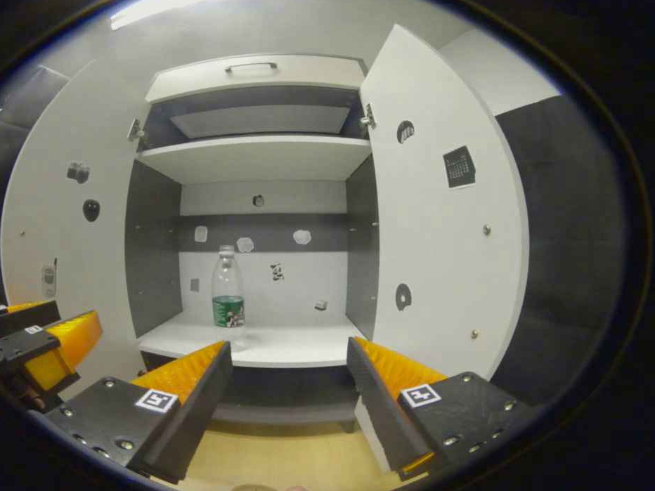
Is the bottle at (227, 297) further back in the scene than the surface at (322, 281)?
no

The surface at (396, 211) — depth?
31.3 cm

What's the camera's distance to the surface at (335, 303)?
61.6 cm

